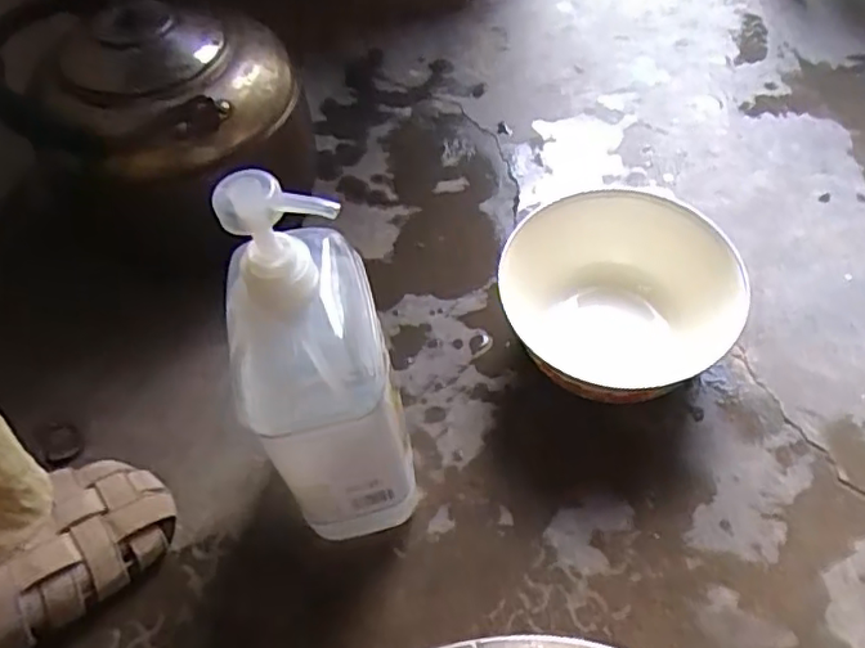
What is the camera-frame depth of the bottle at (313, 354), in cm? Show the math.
Edges: (258, 169), (351, 539)
Actual size across the view ≈ 22.1 cm
Size in the image = √((351 − 258)² + (539 − 169)²) = 382 px
Focal length ≈ 730 px
Distance = focal length × actual size / size in the image = 730 × 22.1 / 382 = 42.2 cm
